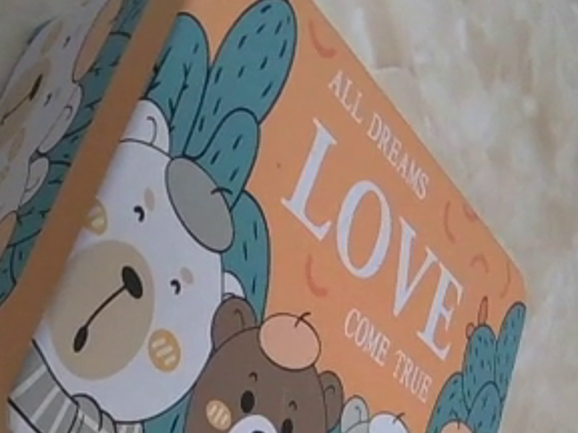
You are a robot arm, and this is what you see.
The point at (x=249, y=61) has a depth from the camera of 7 inches.
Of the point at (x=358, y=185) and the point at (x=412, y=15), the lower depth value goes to the point at (x=358, y=185).
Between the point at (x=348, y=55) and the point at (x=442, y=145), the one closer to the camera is the point at (x=348, y=55).
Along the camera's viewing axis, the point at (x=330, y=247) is 8 inches out.
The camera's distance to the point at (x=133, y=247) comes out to 6 inches.
